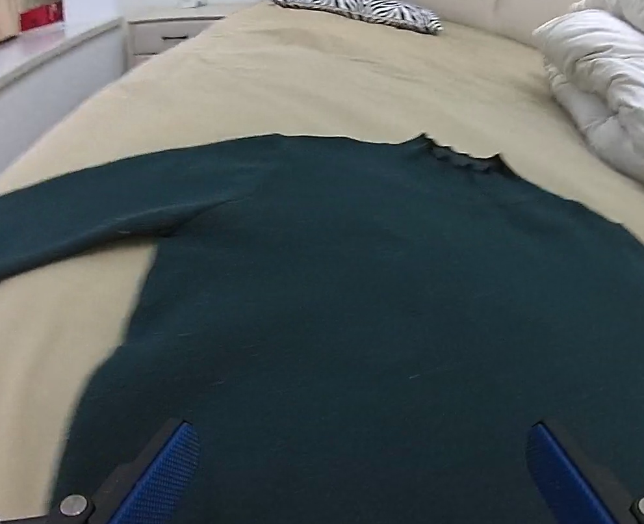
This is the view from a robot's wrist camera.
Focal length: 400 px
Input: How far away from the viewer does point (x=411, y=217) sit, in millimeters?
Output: 320 mm
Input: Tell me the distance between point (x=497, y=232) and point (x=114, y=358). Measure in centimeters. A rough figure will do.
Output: 31 cm
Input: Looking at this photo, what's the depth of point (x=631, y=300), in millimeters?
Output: 288 mm
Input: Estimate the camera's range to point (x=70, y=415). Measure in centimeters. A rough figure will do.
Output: 17 cm
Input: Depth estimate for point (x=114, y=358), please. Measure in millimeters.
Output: 197 mm
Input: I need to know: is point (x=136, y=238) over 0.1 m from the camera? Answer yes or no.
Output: yes
